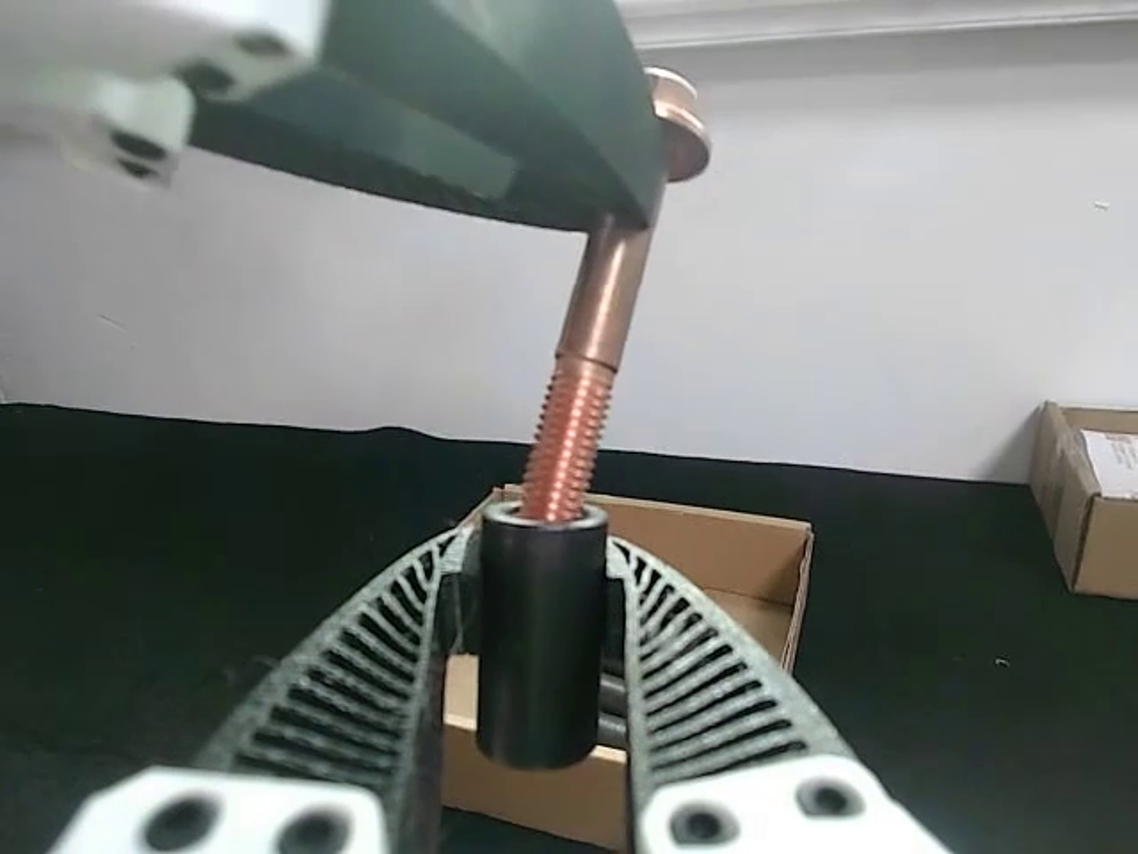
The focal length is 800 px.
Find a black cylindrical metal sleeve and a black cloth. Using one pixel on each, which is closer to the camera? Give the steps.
Black cylindrical metal sleeve: pixel (543, 568), depth ≈ 11.7 cm
Black cloth: pixel (175, 552), depth ≈ 48.6 cm
Compare the depths: 11.7 < 48.6
Answer: black cylindrical metal sleeve
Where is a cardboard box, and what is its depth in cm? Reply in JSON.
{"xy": [749, 561], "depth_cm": 37.8}
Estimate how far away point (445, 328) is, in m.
0.538
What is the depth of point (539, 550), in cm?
11.7
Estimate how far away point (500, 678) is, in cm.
12.2
